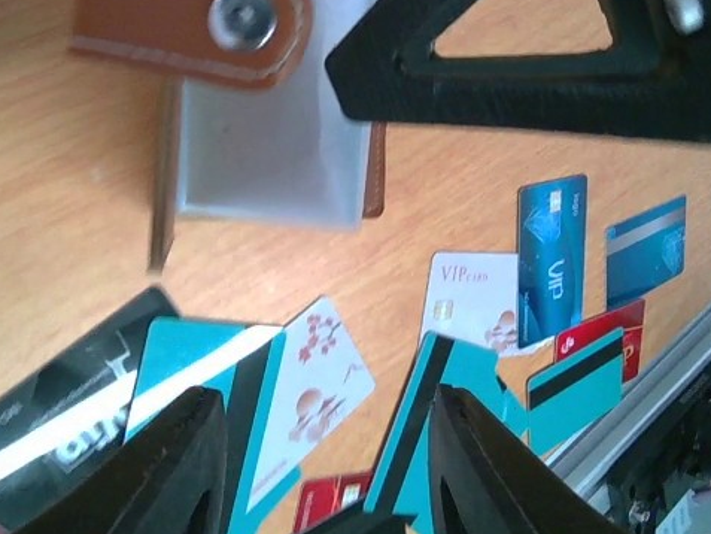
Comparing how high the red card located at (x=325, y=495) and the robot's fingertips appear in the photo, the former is lower.
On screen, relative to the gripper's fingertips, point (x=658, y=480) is lower.
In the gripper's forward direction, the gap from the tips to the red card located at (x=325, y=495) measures 3.9 in.
